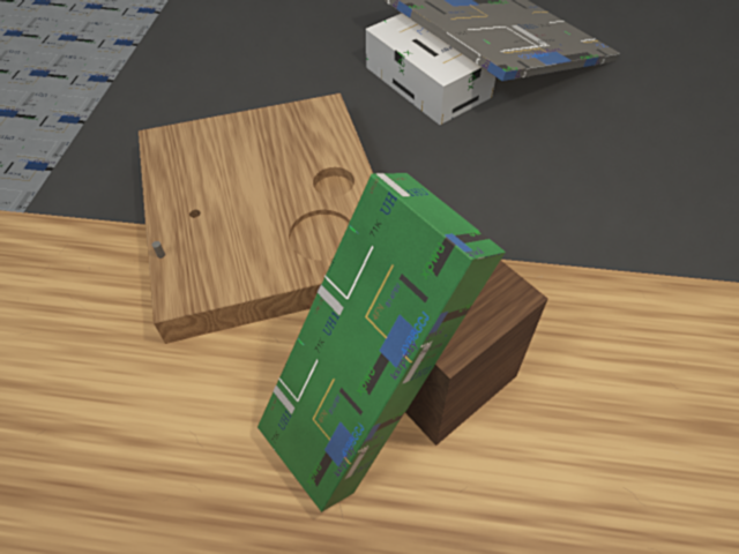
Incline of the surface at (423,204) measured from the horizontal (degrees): 31°
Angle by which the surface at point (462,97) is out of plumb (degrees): 0°
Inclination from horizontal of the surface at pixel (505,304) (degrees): 0°
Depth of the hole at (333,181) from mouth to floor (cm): 0.9 cm
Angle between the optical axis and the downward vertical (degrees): 36°
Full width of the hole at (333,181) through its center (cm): 2.8 cm
